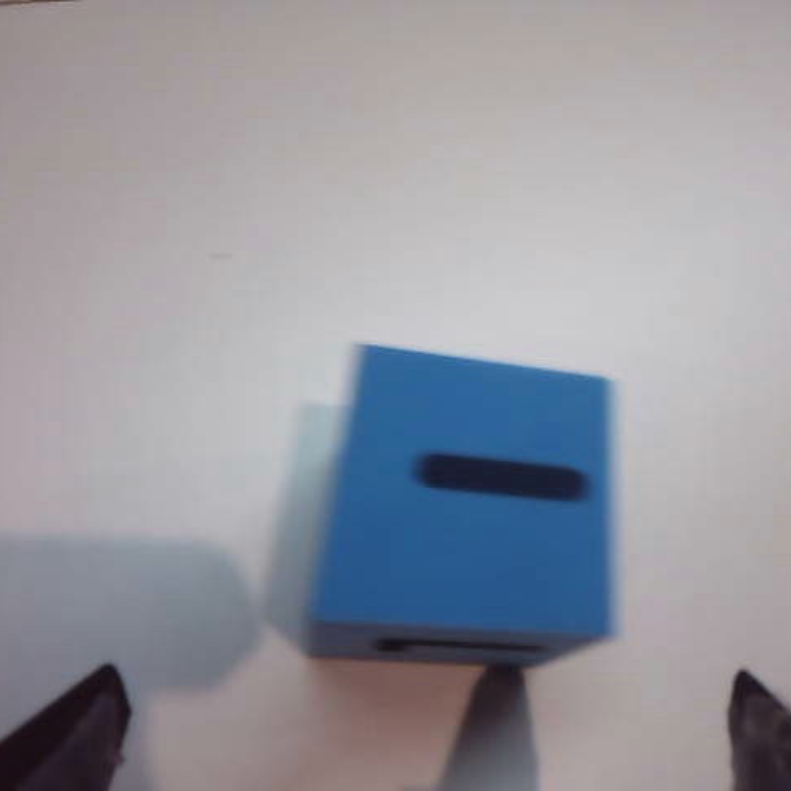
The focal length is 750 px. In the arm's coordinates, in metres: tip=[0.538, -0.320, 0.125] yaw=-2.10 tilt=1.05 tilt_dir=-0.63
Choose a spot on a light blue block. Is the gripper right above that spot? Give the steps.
Light blue block: at (465, 503)
Going straight down, the gripper lands at: (389, 753)
Gap right in the picture ≈ 0.007 m
Gap up in the picture ≈ 0.034 m
Picture right, in the arm's axes = (cos(yaw), sin(yaw)) = (cos(-2.10), sin(-2.10)) = (-0.505, -0.863)
Picture up, in the arm's axes = (-sin(yaw), cos(yaw)) = (0.863, -0.505)
Move = gap right * picture right + gap up * picture up = 0.007 * (-0.505, -0.863) + 0.034 * (0.863, -0.505) = (0.026, -0.023) m
Goal = tip + move = (0.538, -0.320) + (0.026, -0.023) = (0.564, -0.343) m
Distance to move = sqrt(0.026^2 + (-0.023)^2) = 0.035 m
Lined up (within 0.02 m)? 0.035 >= 0.02, so no
